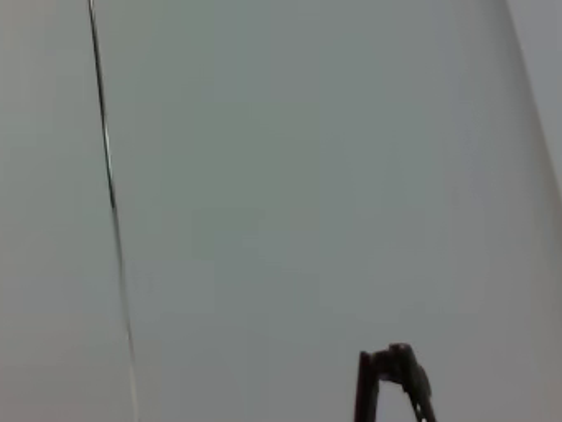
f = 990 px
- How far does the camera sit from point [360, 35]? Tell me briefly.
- Somewhere near 32 inches.
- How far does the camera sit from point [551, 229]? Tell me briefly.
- Somewhere near 30 inches.
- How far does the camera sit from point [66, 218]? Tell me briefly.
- Somewhere near 29 inches.
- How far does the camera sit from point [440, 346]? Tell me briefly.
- Somewhere near 29 inches.
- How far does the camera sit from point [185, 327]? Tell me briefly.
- Somewhere near 28 inches.
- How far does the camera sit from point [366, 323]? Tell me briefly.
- Somewhere near 29 inches.
